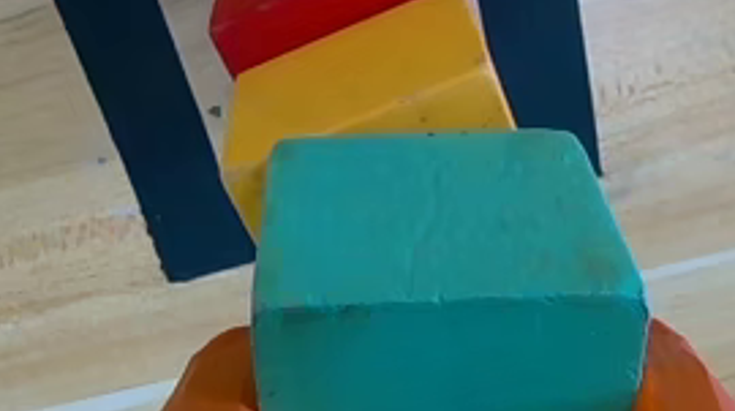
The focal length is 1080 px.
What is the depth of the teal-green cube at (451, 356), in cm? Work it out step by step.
Actual span ≈ 3.9 cm
Edge pixels: (257, 363), (643, 351)
Span in the image = sqrt((643 - 257)^2 + (363 - 351)^2) = 386 px
Depth = focal length * actual span / span in the image = 1080 * 3.9 / 386 = 10.9 cm
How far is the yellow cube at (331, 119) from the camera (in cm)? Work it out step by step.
Actual span ≈ 4.0 cm
Edge pixels: (220, 166), (486, 54)
Span in the image = sqrt((486 - 220)^2 + (166 - 54)^2) = 289 px
Depth = focal length * actual span / span in the image = 1080 * 4.0 / 289 = 14.9 cm
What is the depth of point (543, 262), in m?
0.110
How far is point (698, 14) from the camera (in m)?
0.220
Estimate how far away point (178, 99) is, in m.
0.226
